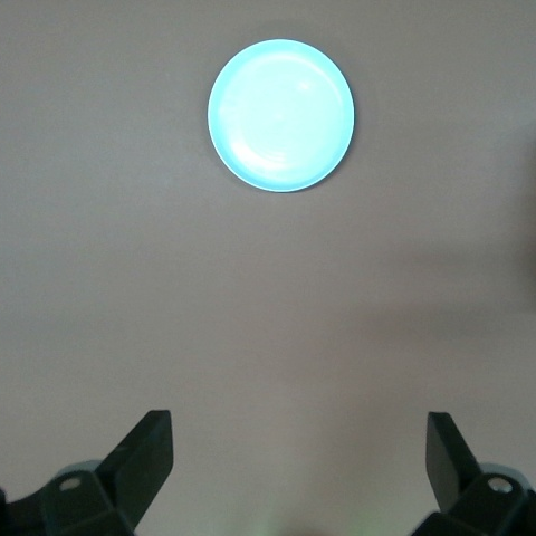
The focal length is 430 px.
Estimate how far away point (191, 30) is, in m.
0.548
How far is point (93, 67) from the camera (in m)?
0.557
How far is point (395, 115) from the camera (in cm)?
56.1
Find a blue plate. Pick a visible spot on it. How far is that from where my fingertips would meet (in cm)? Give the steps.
Where the fingertips would meet: at (299, 436), depth ≈ 16.4 cm
Blue plate: at (281, 111), depth ≈ 55.8 cm
Ahead = object depth − fingertip depth = 55.8 − 16.4 = 39.4 cm
Right of the fingertips ≈ -4.7 cm
Down from the fingertips ≈ -27.1 cm
Straight-line distance = √(ahead² + right² + down²) = √(39.4² + (-4.7)² + (-27.1)²) = 48.1 cm
